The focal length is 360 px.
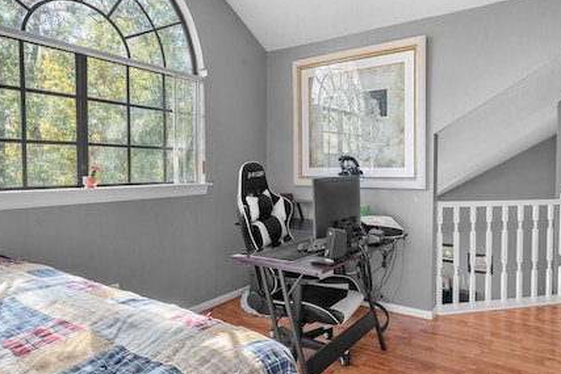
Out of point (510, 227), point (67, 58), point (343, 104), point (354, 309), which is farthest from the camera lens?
point (510, 227)

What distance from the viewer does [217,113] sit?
331 centimetres

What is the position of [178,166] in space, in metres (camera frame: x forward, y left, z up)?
(3.10, 0.84, 0.18)

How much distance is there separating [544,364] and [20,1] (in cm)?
390

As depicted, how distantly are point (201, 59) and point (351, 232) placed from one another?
2046 millimetres

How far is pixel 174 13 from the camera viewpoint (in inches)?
121

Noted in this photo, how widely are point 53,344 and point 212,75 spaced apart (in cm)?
257

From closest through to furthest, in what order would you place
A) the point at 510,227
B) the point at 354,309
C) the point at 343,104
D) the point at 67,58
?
the point at 354,309 < the point at 67,58 < the point at 343,104 < the point at 510,227

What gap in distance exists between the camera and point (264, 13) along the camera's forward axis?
334cm

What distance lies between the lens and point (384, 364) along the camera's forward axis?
2244mm

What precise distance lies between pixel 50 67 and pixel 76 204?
2.90 ft

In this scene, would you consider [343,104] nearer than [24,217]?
No

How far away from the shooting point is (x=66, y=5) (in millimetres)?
2483

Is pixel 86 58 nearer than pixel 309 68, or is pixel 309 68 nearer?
pixel 86 58

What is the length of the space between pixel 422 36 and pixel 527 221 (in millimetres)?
3631

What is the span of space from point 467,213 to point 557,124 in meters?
1.99

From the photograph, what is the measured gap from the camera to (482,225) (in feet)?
17.4

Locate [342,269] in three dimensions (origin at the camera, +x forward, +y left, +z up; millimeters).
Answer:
(2399, -432, -560)

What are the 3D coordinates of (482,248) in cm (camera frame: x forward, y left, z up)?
(561, -339, -103)

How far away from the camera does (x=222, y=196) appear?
11.2ft

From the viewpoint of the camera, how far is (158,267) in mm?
2905

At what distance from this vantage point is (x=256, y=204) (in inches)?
95.9
